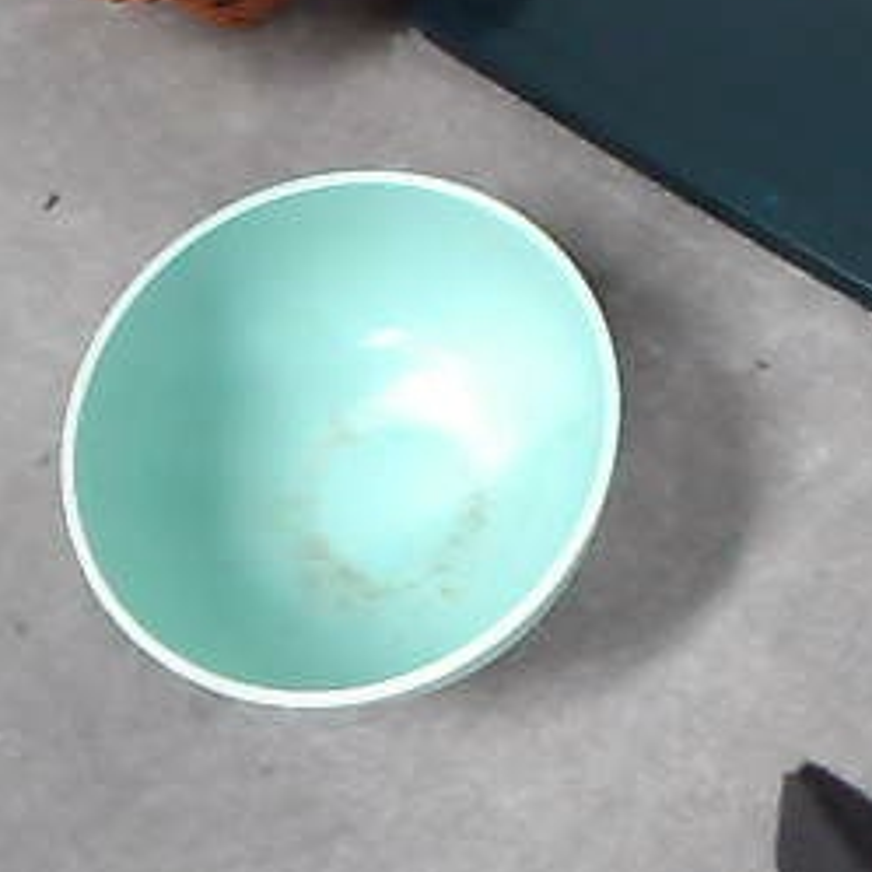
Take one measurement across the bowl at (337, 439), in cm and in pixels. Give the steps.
Physical size ~ 12.0 cm
Opposite edges: (61, 441), (618, 441)
Size in pixels = 618 - 61 = 557 px
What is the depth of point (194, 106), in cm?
43.3
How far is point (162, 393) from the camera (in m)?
0.36
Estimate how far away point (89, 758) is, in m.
0.37
